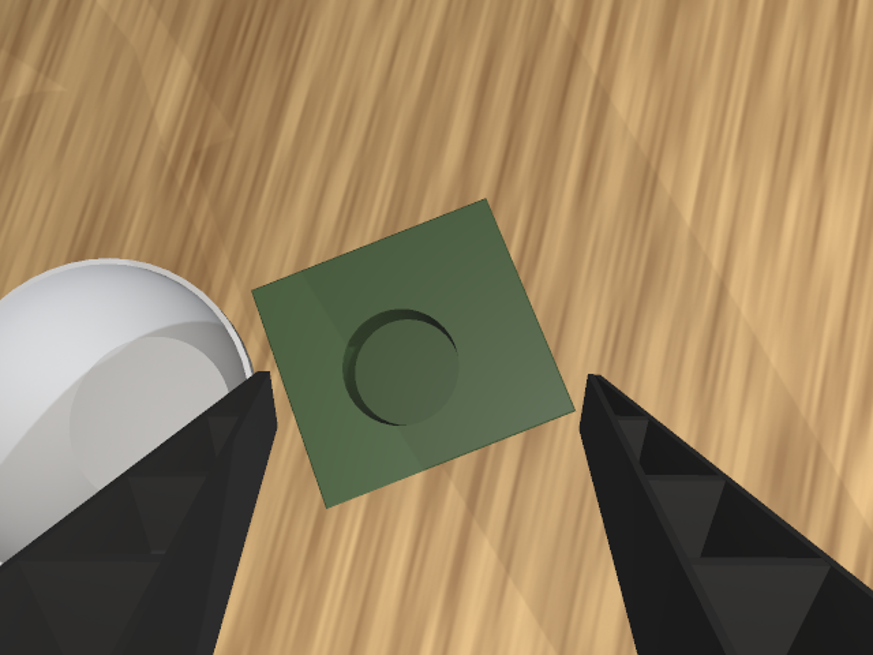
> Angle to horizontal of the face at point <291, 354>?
0 degrees.
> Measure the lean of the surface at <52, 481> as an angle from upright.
39 degrees.
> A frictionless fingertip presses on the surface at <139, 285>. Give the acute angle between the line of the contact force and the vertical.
63 degrees.
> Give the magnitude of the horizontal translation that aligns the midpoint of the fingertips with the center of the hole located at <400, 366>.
0.015 metres.
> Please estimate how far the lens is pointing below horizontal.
81 degrees.
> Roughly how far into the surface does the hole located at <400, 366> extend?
0.020 metres.
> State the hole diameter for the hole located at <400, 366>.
0.035 metres.
